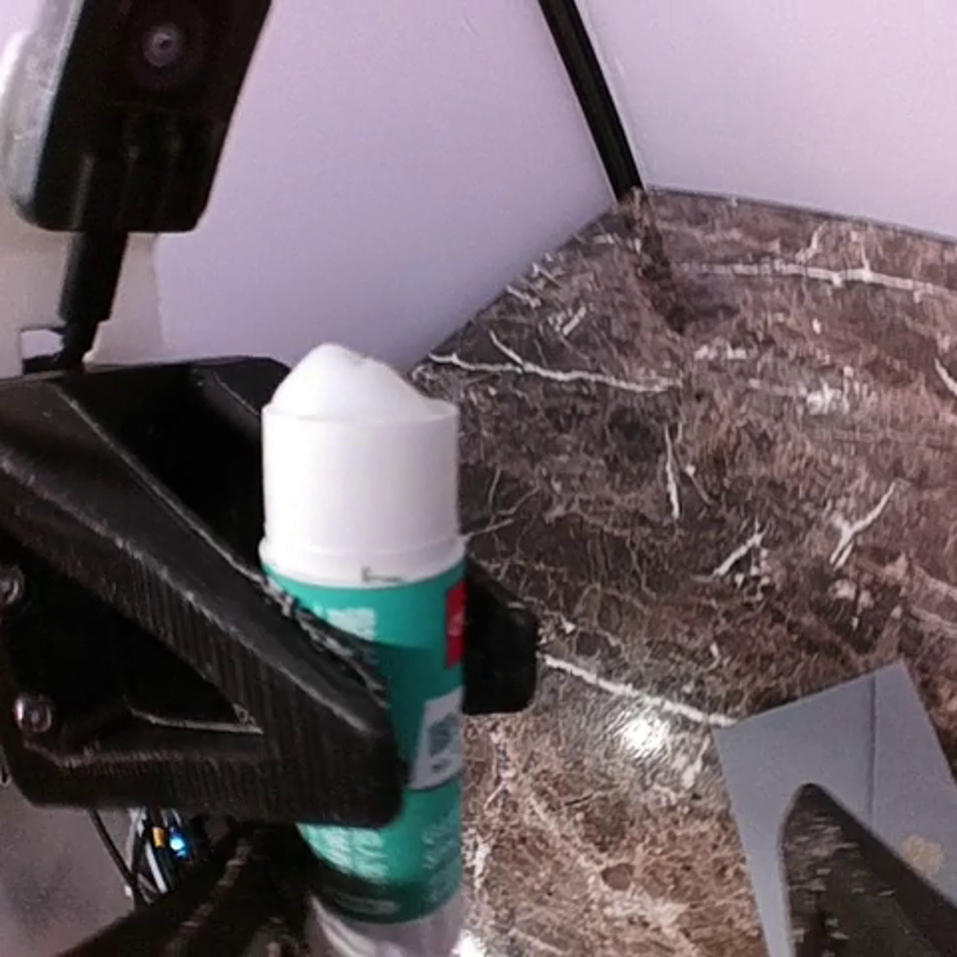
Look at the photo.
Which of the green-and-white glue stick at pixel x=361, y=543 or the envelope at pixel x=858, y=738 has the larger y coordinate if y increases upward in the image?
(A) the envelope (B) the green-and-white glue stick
(B) the green-and-white glue stick
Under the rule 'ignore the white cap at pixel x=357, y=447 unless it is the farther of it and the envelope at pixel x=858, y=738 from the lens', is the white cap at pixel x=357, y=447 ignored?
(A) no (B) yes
(B) yes
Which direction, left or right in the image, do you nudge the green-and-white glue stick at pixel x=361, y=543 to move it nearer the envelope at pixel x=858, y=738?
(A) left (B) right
(B) right
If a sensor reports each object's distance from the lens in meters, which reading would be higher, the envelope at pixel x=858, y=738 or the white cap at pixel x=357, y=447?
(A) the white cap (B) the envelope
(B) the envelope
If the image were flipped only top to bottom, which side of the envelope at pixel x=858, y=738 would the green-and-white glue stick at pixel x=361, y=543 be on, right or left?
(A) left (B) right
(A) left
